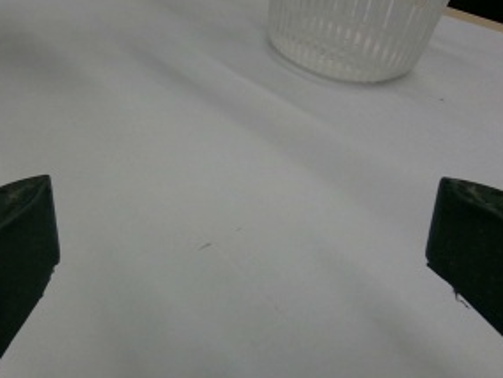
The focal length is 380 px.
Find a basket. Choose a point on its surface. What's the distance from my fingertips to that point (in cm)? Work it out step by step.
Where the fingertips would meet: at (239, 195), depth ≈ 11.2 cm
Basket: at (357, 4), depth ≈ 24.9 cm
Ahead = object depth − fingertip depth = 24.9 − 11.2 = 13.7 cm
Right of the fingertips ≈ 8.9 cm
Down from the fingertips ≈ -11.5 cm
Straight-line distance = √(ahead² + right² + down²) = √(13.7² + 8.9² + (-11.5)²) = 20.0 cm
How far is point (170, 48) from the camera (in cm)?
32.4
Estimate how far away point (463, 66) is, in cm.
31.8
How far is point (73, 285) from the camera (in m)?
0.16
